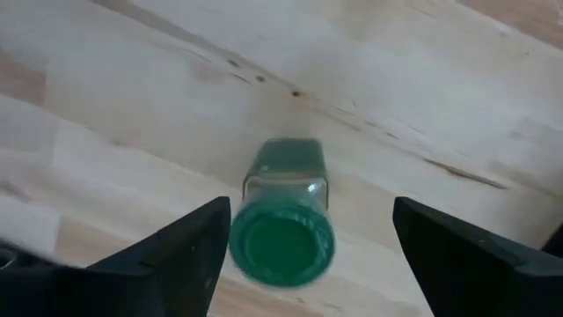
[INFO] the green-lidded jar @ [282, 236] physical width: 3.6 cm
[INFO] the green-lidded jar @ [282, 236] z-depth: 11.4 cm
